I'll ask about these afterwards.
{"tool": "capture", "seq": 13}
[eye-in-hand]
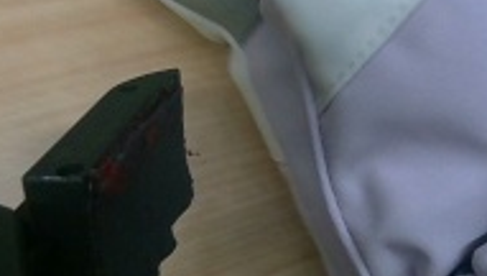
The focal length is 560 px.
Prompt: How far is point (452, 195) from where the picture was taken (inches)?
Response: It's about 3.2 in away.

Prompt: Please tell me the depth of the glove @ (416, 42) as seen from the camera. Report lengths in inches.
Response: Depth: 2.9 in.

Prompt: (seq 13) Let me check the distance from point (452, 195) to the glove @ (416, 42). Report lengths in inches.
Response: My estimate is 1.0 in.

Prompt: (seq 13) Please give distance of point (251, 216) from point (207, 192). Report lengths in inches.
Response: Roughly 0.4 in.

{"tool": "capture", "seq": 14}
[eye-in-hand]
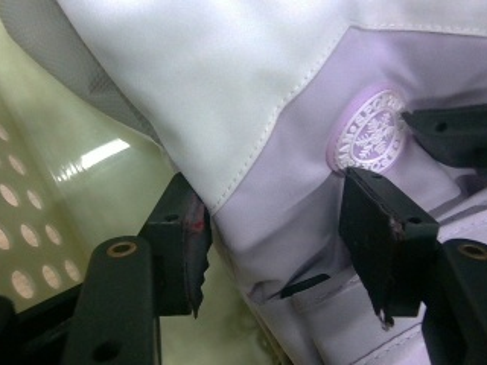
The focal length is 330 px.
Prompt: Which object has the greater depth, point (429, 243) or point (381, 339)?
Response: My answer is point (381, 339).

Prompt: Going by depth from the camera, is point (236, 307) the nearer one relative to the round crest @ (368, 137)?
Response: No.

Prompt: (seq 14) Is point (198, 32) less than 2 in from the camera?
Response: No.

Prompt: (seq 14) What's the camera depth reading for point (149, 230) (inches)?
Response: About 2.5 in from the camera.

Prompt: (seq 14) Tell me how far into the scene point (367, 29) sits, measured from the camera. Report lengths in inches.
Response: Its depth is about 3.3 in.

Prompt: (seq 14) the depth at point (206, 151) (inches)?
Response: The camera is 2.9 in from point (206, 151).

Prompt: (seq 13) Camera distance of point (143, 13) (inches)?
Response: Somewhere near 5.8 in.

